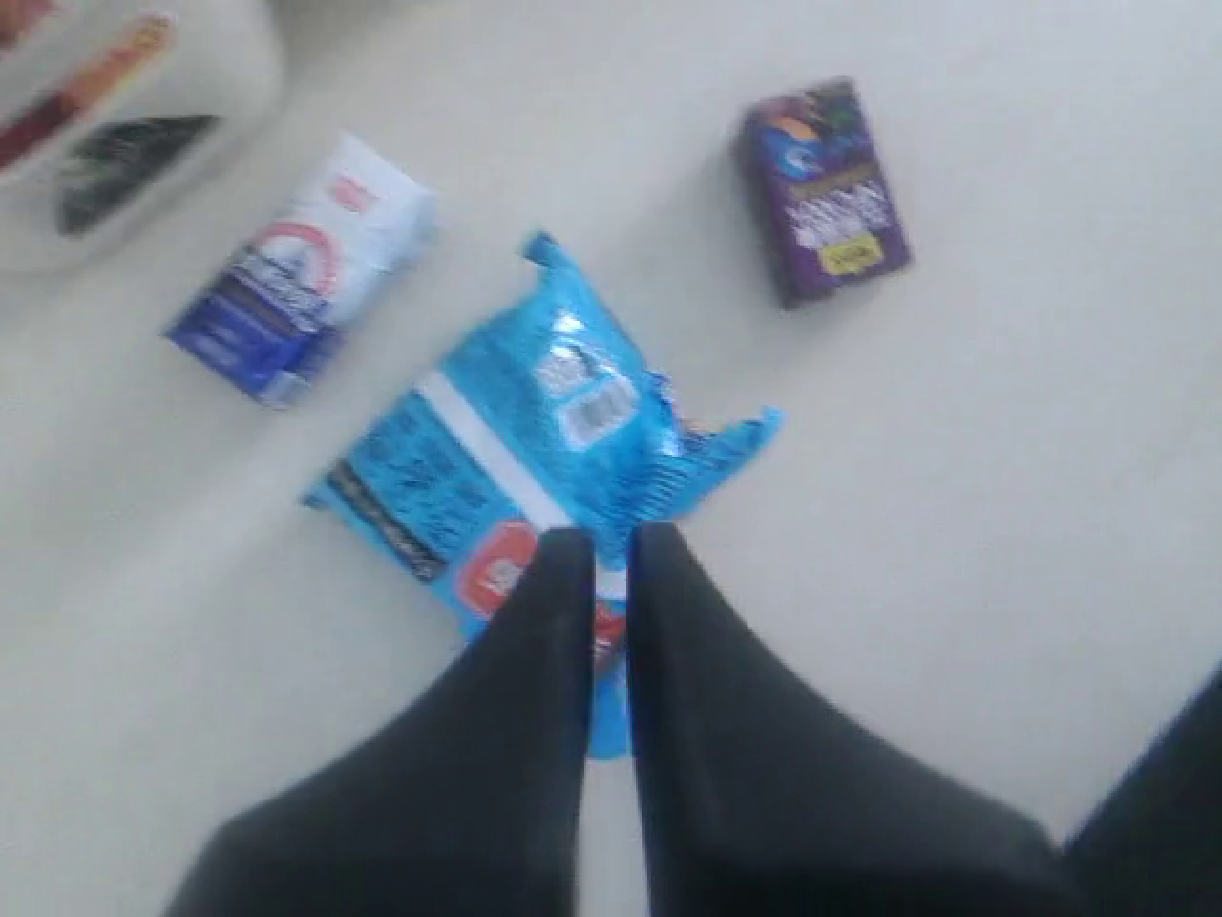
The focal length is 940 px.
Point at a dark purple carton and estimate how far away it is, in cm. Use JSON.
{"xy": [821, 195], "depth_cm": 37.5}
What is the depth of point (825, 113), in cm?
38.2
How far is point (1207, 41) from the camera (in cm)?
43.3
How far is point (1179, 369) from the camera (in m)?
0.40
